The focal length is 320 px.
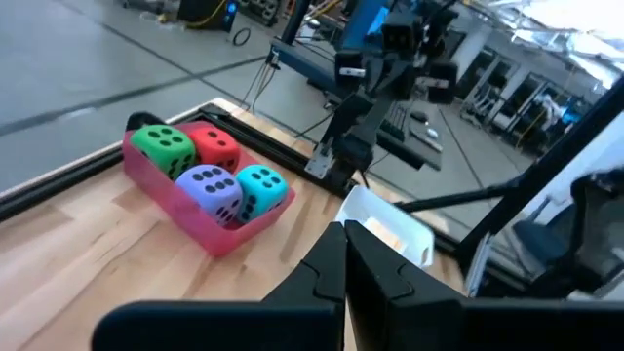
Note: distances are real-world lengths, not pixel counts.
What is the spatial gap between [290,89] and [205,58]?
104.3cm

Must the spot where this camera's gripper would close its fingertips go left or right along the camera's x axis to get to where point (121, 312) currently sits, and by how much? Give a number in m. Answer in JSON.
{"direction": "left", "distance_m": 0.032}

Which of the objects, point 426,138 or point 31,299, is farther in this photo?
point 426,138

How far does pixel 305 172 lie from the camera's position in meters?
0.77

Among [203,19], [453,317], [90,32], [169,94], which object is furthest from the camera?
[203,19]

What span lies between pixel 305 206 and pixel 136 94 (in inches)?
93.72

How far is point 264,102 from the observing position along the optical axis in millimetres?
3270

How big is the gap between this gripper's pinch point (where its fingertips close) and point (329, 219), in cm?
57.6

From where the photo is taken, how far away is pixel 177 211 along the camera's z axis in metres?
0.48

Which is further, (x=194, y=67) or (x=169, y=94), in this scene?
(x=194, y=67)

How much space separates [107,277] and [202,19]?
4.60 meters

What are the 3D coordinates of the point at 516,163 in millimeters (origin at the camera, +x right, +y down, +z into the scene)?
(3377, -255, 5247)

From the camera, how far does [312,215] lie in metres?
0.67

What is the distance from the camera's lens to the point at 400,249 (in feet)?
1.99

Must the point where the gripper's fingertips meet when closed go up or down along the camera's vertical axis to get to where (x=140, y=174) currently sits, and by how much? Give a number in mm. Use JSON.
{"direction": "up", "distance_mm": 26}

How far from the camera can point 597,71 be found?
415.6 centimetres

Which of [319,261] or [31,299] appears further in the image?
[31,299]

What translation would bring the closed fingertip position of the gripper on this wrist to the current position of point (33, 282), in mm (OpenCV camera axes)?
(-318, 95, 233)

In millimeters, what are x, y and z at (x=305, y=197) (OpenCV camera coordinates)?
(-20, 42, 711)

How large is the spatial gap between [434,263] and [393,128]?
0.57 m

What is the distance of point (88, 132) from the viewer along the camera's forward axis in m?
1.91

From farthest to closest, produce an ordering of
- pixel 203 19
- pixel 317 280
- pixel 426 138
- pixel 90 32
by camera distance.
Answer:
pixel 203 19, pixel 90 32, pixel 426 138, pixel 317 280

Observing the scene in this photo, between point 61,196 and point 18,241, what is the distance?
85 millimetres

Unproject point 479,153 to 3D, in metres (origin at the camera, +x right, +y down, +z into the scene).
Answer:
(2.788, -0.423, 5.324)

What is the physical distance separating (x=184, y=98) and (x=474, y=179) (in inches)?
146.01

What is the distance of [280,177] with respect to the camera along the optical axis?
0.57 m

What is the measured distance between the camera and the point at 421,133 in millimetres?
1357
